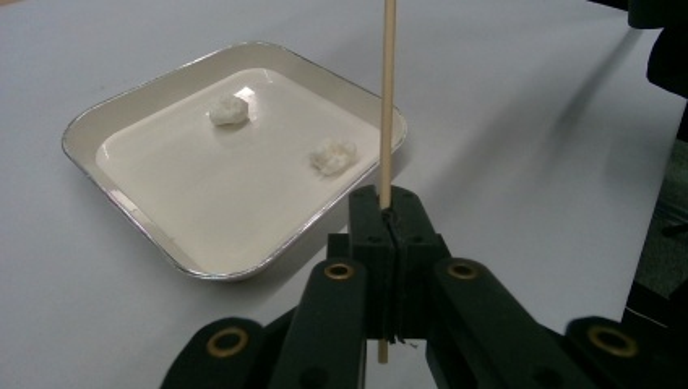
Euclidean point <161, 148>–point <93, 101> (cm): 8
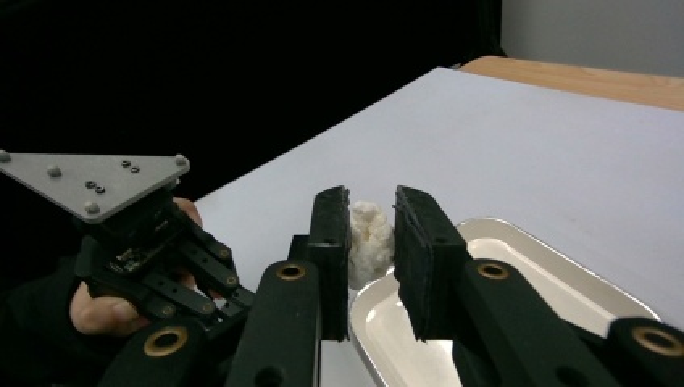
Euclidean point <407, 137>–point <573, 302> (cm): 29
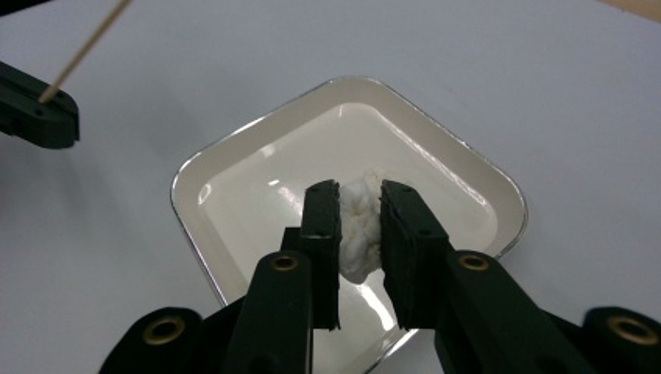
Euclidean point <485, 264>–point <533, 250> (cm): 13
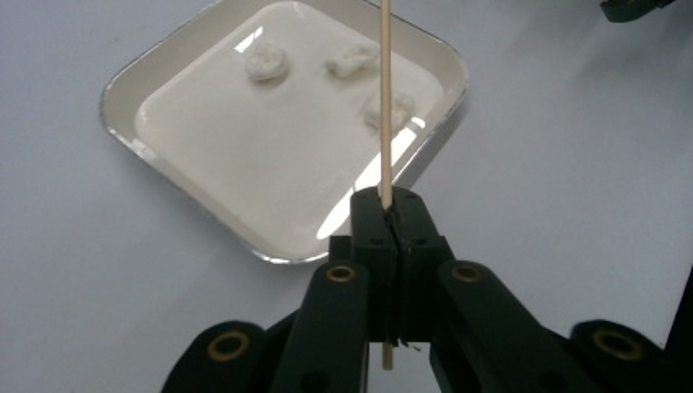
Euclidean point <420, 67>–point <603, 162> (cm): 11
